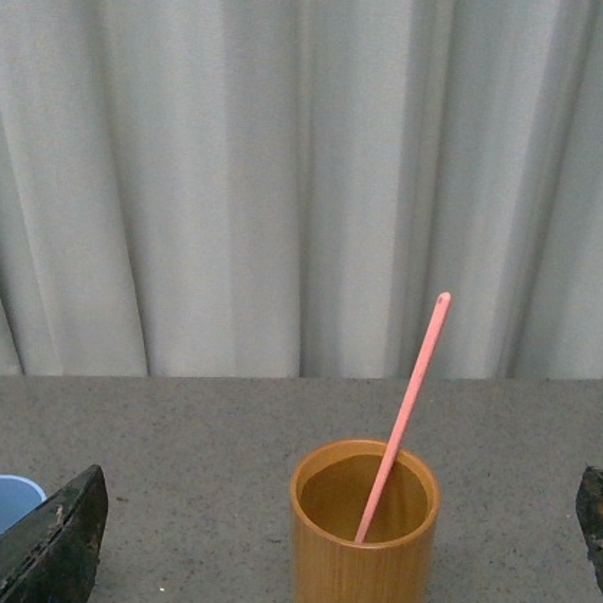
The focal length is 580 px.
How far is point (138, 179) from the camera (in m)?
0.552
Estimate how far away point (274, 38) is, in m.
0.471
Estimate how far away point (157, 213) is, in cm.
56.5
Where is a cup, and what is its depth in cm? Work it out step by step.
Position in the image: (359, 593)
Edges: (294, 562), (429, 562)
Apparent size = 429 - 294 = 135 px
Real size: about 7.2 cm
Depth = focal length * real size / apparent size = 580 * 7.2 / 135 = 30.9 cm
